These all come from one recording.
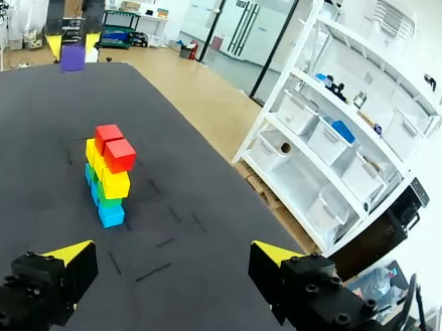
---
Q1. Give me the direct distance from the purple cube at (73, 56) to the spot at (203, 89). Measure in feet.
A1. 9.5

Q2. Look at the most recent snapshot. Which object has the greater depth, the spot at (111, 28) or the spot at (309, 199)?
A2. spot at (111, 28)

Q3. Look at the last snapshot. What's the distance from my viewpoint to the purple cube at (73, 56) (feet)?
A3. 0.6

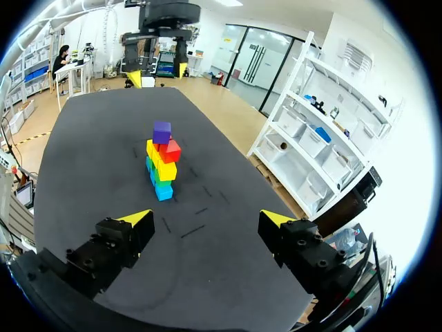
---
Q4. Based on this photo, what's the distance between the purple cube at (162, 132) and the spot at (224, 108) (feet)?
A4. 8.9

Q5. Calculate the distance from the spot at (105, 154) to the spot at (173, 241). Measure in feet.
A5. 1.0

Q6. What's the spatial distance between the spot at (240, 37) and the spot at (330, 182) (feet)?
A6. 12.9

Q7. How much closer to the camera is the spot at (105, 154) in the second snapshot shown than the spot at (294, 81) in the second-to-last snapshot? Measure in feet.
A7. 4.7

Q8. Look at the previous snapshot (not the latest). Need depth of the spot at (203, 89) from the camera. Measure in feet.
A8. 9.6

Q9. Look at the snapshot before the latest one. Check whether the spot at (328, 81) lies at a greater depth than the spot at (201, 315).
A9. Yes.

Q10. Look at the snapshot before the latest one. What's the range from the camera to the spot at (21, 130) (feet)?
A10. 1.0

